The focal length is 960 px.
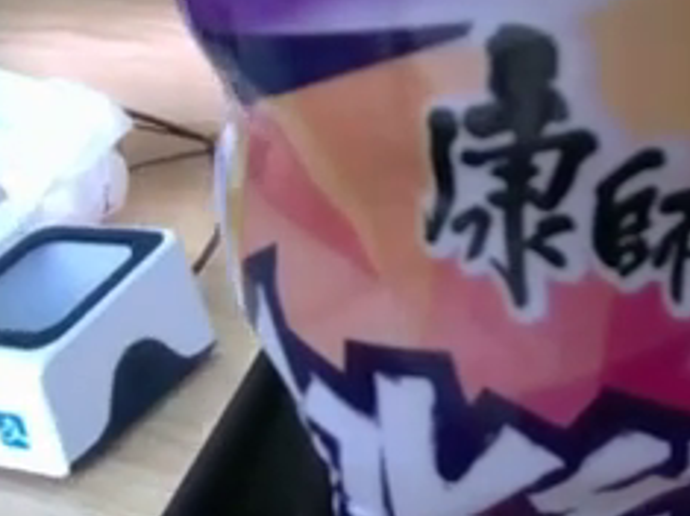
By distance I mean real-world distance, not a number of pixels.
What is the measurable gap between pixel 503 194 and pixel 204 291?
51.6 centimetres

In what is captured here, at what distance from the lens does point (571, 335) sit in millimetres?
58

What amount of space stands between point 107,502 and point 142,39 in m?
0.55

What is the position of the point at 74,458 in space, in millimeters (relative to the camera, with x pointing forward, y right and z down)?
(416, -108, 83)

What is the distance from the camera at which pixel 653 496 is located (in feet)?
0.21

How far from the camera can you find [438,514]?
68 millimetres

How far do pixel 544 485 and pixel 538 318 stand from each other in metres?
0.01

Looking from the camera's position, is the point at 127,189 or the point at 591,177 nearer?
the point at 591,177

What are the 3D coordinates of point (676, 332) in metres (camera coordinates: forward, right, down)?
(0.057, 0.021, 0.005)

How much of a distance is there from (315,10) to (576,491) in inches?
1.41

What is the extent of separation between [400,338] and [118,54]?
877 millimetres

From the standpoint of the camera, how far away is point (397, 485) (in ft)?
0.23

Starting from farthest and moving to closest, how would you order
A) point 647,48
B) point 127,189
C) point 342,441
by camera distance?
1. point 127,189
2. point 342,441
3. point 647,48

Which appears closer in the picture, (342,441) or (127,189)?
(342,441)

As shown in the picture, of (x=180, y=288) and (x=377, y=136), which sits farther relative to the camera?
(x=180, y=288)

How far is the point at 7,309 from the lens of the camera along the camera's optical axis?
44.8 centimetres

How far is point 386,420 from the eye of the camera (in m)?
0.07

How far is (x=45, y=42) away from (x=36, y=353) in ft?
1.97

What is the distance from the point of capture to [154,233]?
47.5cm

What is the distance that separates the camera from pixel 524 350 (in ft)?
0.19

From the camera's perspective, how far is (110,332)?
17.07 inches

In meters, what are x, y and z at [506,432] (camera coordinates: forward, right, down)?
(0.063, 0.011, 0.012)

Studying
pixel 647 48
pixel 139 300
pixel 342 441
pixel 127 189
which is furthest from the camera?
pixel 127 189
